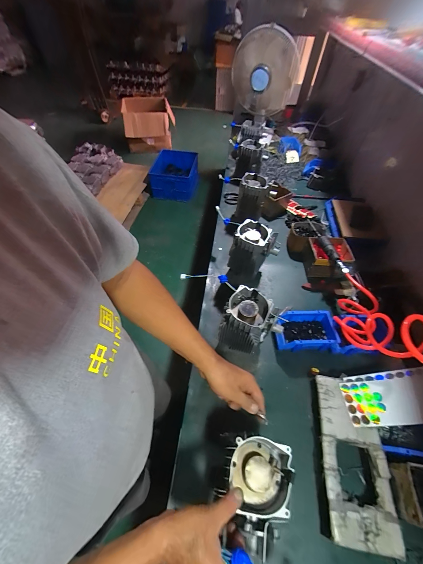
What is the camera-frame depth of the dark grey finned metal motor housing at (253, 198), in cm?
109.0
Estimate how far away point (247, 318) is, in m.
0.644
